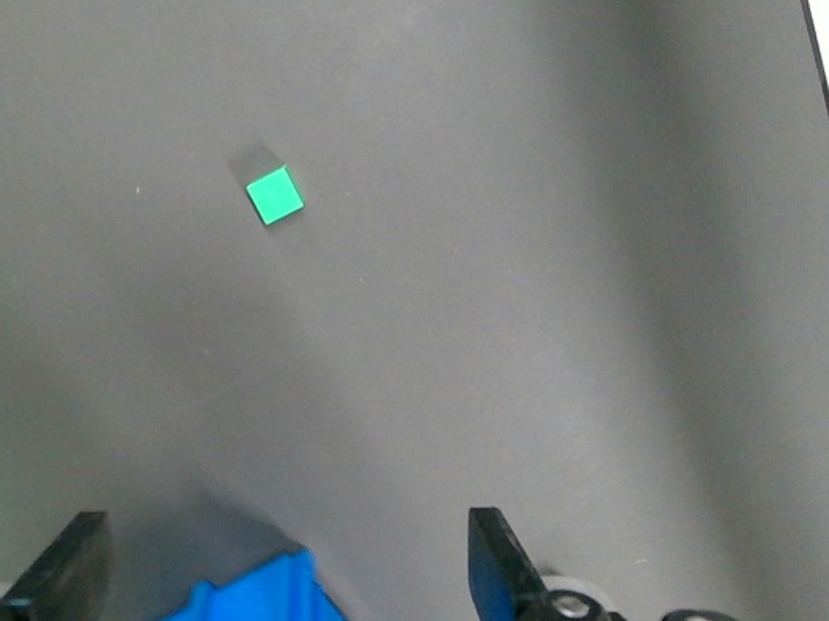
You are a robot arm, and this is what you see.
TCP to the green cube located at column 276, row 195, side/vertical/depth components? Roughly is fine. Spell it out. Answer: left four centimetres, up thirteen centimetres, forward thirty-five centimetres
